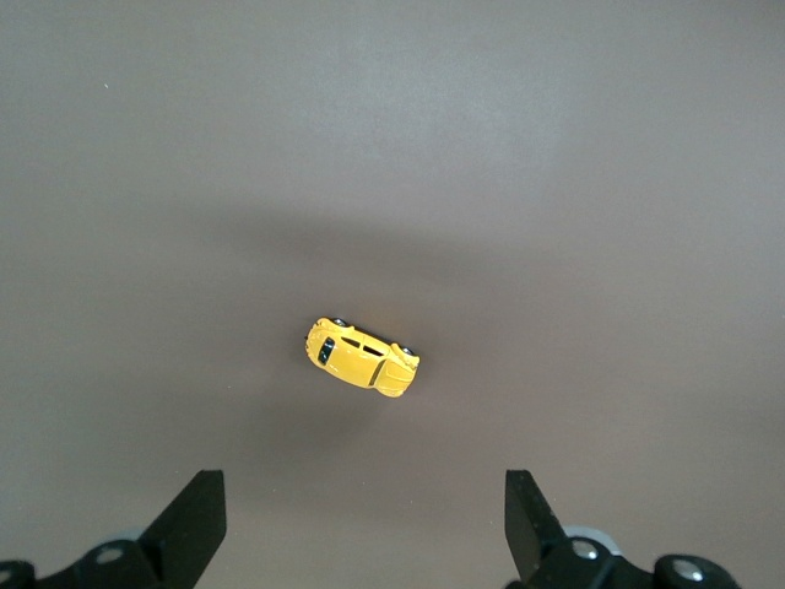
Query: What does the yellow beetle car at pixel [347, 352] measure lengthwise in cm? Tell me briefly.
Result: Around 10.5 centimeters, longest side.
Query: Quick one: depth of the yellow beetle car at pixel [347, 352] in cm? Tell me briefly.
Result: About 42.1 centimeters from the camera.
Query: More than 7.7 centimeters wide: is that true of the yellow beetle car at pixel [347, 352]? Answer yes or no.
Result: no
